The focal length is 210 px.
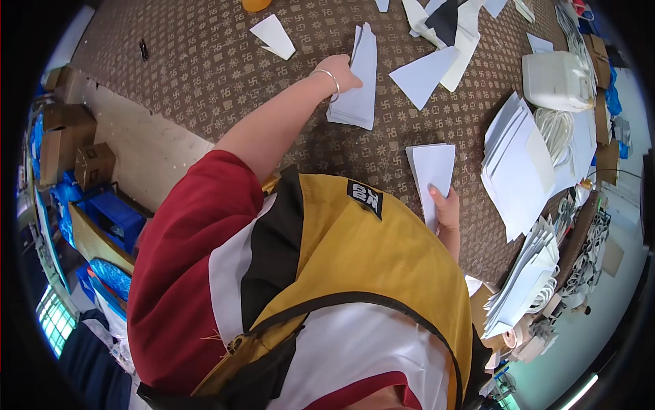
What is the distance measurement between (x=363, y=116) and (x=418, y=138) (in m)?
0.150

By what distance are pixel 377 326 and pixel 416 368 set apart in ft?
0.213

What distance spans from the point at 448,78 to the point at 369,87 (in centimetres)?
22.4

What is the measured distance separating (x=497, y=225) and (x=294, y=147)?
695 mm

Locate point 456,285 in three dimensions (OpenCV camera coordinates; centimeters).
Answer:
(14.1, 10.1, 20.6)

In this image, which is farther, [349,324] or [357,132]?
[357,132]

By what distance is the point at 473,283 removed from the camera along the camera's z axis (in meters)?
1.446

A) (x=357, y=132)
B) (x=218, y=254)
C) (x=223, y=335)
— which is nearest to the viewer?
(x=223, y=335)

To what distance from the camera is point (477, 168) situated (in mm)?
492

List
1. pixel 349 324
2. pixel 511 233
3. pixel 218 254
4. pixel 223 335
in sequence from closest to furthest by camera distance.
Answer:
pixel 223 335 → pixel 218 254 → pixel 349 324 → pixel 511 233

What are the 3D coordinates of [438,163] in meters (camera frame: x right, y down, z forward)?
(0.225, -0.083, 0.423)

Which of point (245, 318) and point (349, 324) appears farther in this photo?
point (349, 324)

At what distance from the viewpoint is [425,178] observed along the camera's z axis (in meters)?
0.434

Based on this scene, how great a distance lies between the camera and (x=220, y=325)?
0.092 m

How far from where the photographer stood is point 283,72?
0.376 m

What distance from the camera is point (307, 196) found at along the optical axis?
196 mm

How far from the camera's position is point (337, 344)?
0.410 ft

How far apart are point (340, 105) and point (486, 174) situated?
1.354ft

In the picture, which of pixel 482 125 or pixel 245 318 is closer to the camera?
pixel 245 318

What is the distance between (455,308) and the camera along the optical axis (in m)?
0.186

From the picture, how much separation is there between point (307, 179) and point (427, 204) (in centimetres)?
33.4

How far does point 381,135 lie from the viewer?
44.6 centimetres

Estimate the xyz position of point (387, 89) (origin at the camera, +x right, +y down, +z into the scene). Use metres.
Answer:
(0.113, -0.250, 0.413)
